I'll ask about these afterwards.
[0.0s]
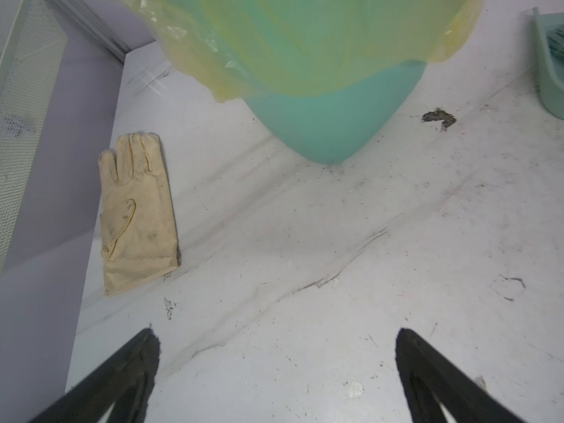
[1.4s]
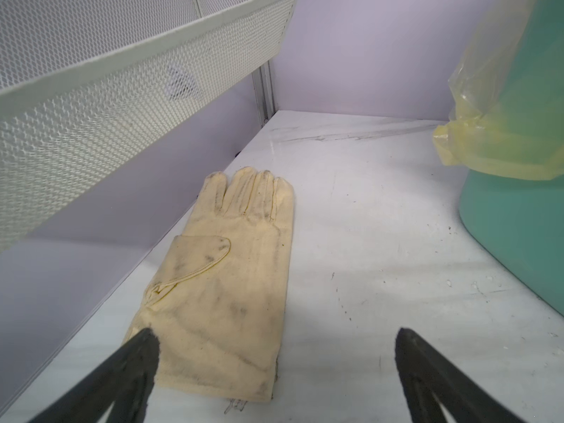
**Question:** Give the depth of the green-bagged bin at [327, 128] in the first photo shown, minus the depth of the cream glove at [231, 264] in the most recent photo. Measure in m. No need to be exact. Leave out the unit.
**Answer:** -0.04

